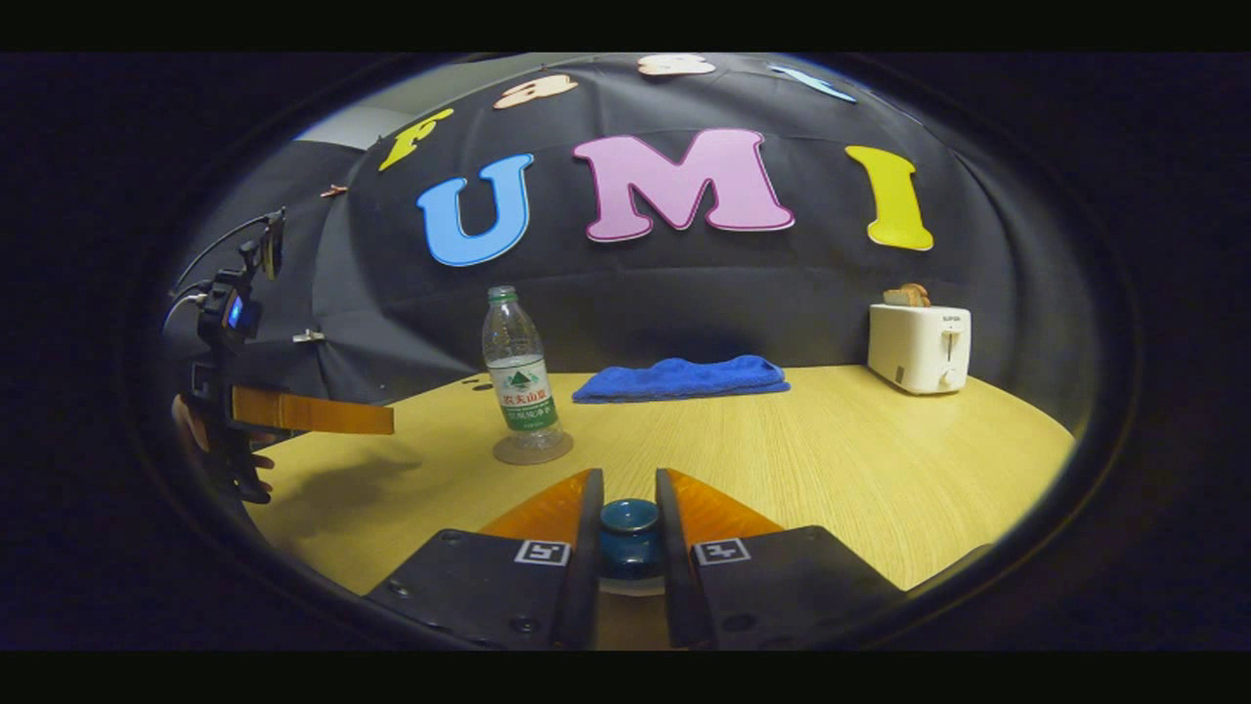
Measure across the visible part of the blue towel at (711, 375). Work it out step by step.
True size ≈ 34.2 cm
Edge pixels: (586, 383), (783, 372)
Size in pixels = √((783 − 586)² + (383 − 372)²) = 197 px
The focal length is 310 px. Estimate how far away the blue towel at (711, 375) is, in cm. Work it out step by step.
Depth = focal length × true size / size in pixels = 310 × 34.2 / 197 = 53.8 cm
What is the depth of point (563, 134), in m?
0.479
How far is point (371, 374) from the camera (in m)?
0.675
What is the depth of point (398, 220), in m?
0.591
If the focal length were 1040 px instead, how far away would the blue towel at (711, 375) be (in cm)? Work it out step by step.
Depth = focal length × true size / size in pixels = 1040 × 34.2 / 197 = 180.5 cm
